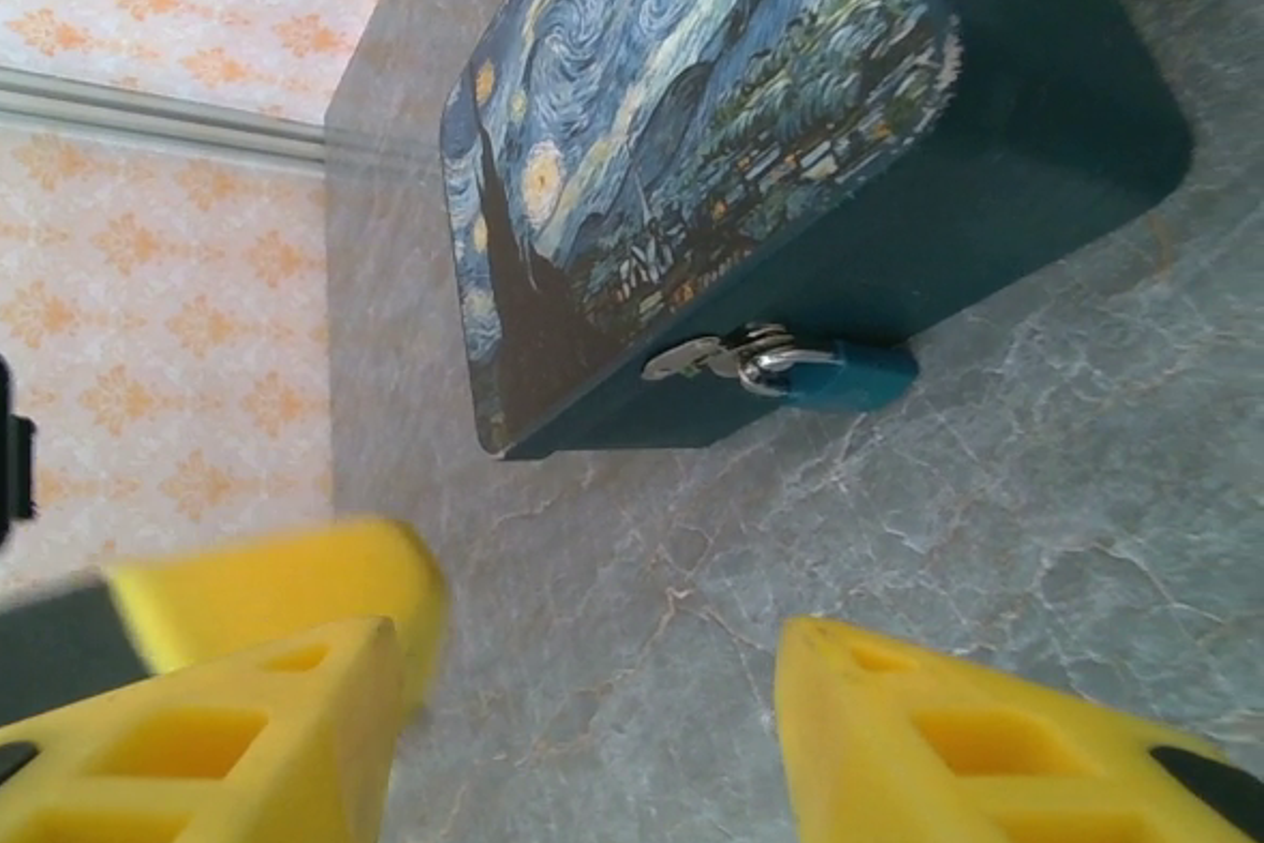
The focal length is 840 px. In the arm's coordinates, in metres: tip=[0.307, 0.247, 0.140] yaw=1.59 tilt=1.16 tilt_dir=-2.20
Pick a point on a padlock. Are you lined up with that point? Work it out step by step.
Padlock: at (812, 365)
Where the gripper would land if lowered vertically: (1190, 575)
Error right in the picture ≈ -0.064 m
Error up in the picture ≈ 0.043 m
Picture right, in the arm's axes = (cos(yaw), sin(yaw)) = (cos(1.59), sin(1.59)) = (-0.019, 1.000)
Picture up, in the arm's axes = (-sin(yaw), cos(yaw)) = (-1.000, -0.019)
Move = error right × picture right + error up × picture up = -0.064 × (-0.019, 1.000) + 0.043 × (-1.000, -0.019) = (-0.042, -0.065) m
Goal = tip + move = (0.307, 0.247) + (-0.042, -0.065) = (0.265, 0.182) m
Length of the move = √((-0.042)² + (-0.065)²) = 0.077 m
Lined up (within 0.02 m)? 0.077 ≥ 0.02, so no
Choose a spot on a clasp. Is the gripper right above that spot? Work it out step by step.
Clasp: at (700, 355)
Where the gripper would land if lowered vertically: (1190, 575)
Error right in the picture ≈ -0.063 m
Error up in the picture ≈ 0.044 m
Picture right, in the arm's axes = (cos(yaw), sin(yaw)) = (cos(1.59), sin(1.59)) = (-0.019, 1.000)
Picture up, in the arm's axes = (-sin(yaw), cos(yaw)) = (-1.000, -0.019)
Move = error right × picture right + error up × picture up = -0.063 × (-0.019, 1.000) + 0.044 × (-1.000, -0.019) = (-0.043, -0.064) m
Goal = tip + move = (0.307, 0.247) + (-0.043, -0.064) = (0.264, 0.183) m
Length of the move = √((-0.043)² + (-0.064)²) = 0.077 m
Lined up (within 0.02 m)? 0.077 ≥ 0.02, so no
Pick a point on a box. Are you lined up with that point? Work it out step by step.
Box: at (747, 71)
Where the gripper would land if lowered vertically: (1190, 575)
Error right in the picture ≈ -0.029 m
Error up in the picture ≈ 0.093 m
Picture right, in the arm's axes = (cos(yaw), sin(yaw)) = (cos(1.59), sin(1.59)) = (-0.019, 1.000)
Picture up, in the arm's axes = (-sin(yaw), cos(yaw)) = (-1.000, -0.019)
Move = error right × picture right + error up × picture up = -0.029 × (-0.019, 1.000) + 0.093 × (-1.000, -0.019) = (-0.092, -0.031) m
Goal = tip + move = (0.307, 0.247) + (-0.092, -0.031) = (0.215, 0.216) m
Length of the move = √((-0.092)² + (-0.031)²) = 0.097 m
Lined up (within 0.02 m)? 0.097 ≥ 0.02, so no
